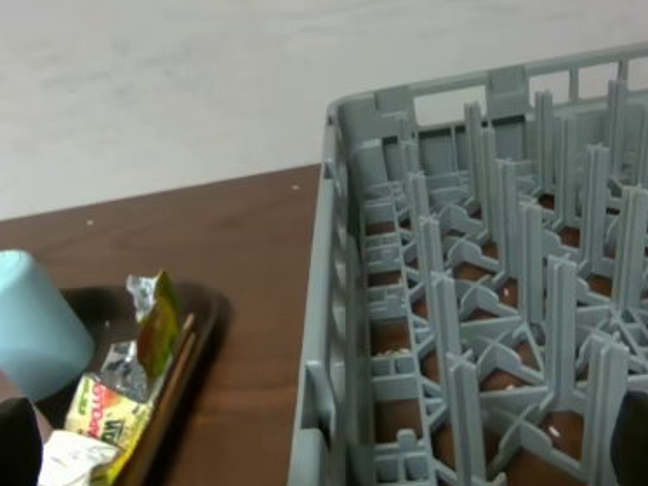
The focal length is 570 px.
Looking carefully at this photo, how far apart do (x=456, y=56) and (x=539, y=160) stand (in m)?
0.162

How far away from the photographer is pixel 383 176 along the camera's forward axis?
1.631ft

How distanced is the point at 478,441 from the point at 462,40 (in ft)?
1.422

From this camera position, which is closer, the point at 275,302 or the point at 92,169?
the point at 275,302

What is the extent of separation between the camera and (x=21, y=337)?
1.162 ft

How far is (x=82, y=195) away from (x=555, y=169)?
0.499 meters

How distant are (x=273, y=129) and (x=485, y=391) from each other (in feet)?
1.262

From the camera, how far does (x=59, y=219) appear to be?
625 mm

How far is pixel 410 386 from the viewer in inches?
12.00

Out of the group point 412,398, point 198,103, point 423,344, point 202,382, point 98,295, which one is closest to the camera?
point 412,398

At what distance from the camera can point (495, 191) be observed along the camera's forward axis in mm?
429

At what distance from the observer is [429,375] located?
314 millimetres

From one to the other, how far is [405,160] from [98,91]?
32.9 cm

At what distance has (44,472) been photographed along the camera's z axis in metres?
0.280

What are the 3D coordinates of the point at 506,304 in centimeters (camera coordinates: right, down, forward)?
(11.5, 3.9, 35.6)

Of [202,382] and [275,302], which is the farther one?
[275,302]

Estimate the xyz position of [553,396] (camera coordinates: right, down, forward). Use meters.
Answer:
(0.112, 0.075, 0.274)

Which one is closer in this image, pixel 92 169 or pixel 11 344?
pixel 11 344

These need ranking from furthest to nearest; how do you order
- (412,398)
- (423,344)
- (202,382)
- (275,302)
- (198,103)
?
(198,103) > (275,302) > (202,382) > (423,344) > (412,398)

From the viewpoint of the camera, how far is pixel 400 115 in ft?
1.576

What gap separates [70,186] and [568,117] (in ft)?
1.703

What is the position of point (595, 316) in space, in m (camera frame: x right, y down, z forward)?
(0.156, 0.042, 0.322)

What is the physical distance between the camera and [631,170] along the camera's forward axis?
427 millimetres
